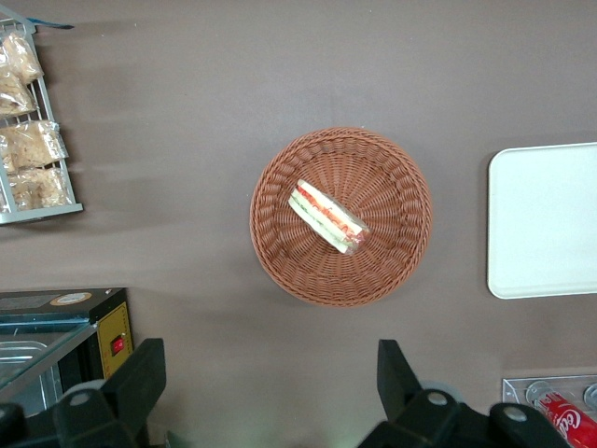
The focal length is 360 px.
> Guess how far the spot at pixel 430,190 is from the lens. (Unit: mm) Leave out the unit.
628
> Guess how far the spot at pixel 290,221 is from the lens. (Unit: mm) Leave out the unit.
630
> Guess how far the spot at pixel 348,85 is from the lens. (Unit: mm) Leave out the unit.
602
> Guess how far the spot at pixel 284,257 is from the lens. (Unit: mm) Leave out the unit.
632
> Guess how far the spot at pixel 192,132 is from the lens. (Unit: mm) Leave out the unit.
620
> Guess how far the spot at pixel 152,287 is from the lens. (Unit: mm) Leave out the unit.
665
